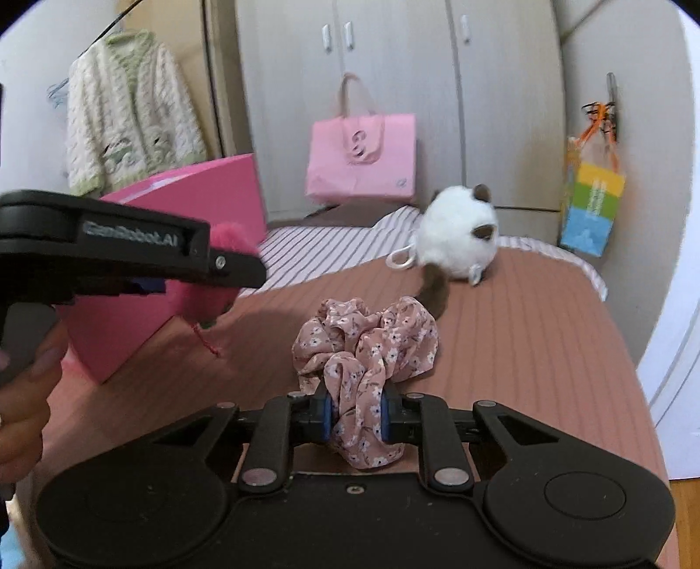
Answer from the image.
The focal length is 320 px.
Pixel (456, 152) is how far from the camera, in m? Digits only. 0.892
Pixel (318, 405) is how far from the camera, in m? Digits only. 0.102
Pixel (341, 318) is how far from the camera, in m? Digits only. 0.148
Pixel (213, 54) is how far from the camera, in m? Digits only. 0.897
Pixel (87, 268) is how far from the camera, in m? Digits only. 0.073
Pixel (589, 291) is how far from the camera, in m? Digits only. 0.238
